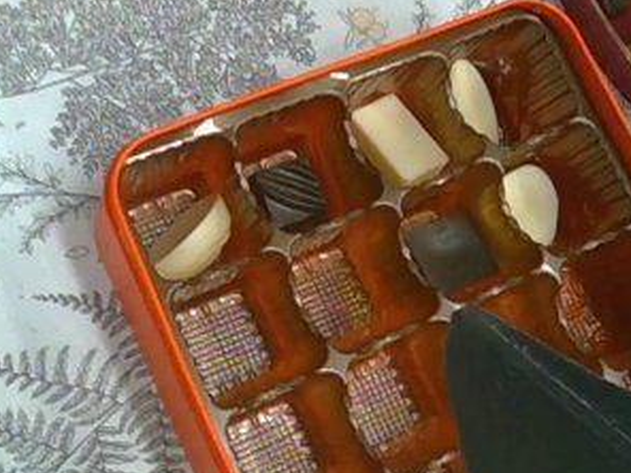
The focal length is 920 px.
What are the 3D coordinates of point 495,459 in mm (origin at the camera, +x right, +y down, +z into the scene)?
(24, 30, 127)

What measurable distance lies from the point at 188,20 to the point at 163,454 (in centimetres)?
16.9

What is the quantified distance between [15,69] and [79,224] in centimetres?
6.6

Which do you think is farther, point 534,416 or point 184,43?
point 184,43

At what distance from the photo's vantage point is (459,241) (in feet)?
1.14

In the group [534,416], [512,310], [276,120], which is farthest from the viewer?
[512,310]

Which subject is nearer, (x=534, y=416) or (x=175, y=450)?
(x=534, y=416)

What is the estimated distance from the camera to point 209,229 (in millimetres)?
314

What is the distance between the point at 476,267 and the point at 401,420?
6.2cm

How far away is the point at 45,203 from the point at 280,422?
116 mm

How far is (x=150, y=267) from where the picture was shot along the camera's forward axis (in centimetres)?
29.3

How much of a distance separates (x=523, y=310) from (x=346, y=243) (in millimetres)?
69

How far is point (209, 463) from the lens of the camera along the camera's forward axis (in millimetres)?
295

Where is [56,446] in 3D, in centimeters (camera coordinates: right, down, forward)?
(-9.0, 7.2, 31.1)

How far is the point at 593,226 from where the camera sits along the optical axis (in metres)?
0.35

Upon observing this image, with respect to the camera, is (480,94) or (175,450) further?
(480,94)

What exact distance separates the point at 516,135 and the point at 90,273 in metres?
0.17

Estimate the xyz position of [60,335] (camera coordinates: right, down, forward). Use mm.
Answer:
(-91, 35, 320)

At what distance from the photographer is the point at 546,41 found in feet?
1.14

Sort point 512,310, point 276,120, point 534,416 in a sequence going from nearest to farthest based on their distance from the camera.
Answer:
point 534,416 < point 276,120 < point 512,310

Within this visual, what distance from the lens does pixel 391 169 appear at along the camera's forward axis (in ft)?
1.13

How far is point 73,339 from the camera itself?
321mm

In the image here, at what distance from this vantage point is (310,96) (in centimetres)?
31.8
